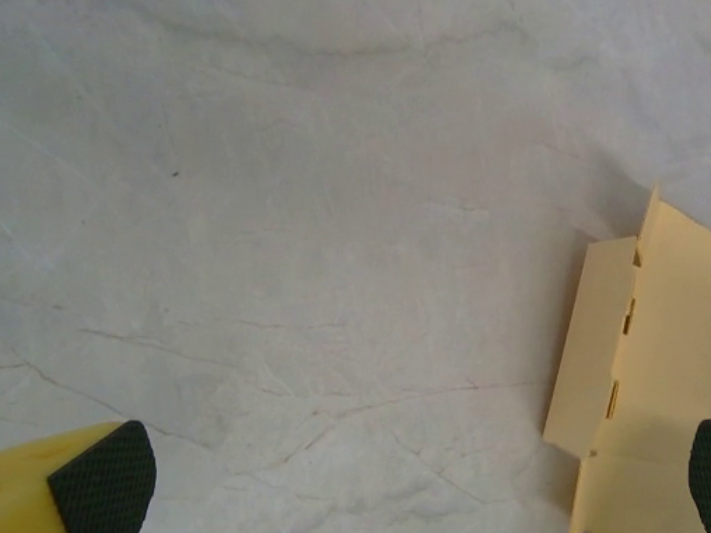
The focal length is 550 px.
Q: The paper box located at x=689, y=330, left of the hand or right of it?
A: right
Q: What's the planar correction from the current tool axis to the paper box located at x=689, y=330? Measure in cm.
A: 15.3 centimeters to the right, then 10.6 centimeters down
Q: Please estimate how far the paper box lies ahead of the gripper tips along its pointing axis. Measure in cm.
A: 18.4 centimeters
